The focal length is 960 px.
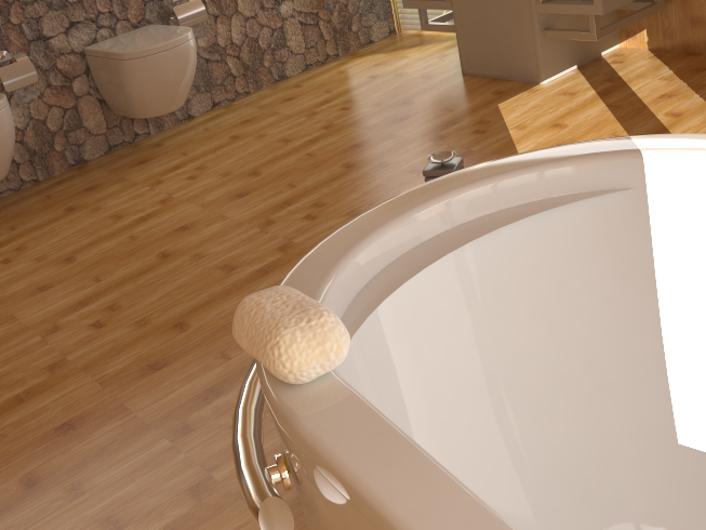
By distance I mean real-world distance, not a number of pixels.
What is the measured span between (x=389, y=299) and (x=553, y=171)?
33 centimetres

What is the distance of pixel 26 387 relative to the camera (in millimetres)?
2625

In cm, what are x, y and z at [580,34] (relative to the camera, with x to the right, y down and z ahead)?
(90, -91, 385)

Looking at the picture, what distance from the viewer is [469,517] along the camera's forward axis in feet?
3.05

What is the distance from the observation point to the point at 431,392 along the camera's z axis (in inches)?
59.4

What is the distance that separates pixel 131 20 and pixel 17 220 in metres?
1.12

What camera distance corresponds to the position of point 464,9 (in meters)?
4.24

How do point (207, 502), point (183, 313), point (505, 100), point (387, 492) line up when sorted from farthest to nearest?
point (505, 100), point (183, 313), point (207, 502), point (387, 492)

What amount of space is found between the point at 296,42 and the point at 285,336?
4.12 metres

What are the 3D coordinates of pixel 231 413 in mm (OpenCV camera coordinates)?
(-294, 360, 2319)

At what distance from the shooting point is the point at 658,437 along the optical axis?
1.62 meters

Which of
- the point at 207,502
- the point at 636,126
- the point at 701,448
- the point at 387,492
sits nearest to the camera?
the point at 387,492

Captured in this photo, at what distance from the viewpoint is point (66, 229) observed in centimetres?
368

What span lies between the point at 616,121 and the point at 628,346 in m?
2.09

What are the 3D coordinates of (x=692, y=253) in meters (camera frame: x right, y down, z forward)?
(0.52, -0.02, 1.51)

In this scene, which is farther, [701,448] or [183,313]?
[183,313]

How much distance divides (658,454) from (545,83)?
2.70 meters

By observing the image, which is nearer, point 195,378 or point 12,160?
point 195,378

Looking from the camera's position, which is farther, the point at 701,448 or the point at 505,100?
the point at 505,100

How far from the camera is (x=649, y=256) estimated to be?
1.54m

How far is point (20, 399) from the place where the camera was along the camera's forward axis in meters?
2.57

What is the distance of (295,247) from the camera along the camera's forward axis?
10.2 feet

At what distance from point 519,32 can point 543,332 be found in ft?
8.90
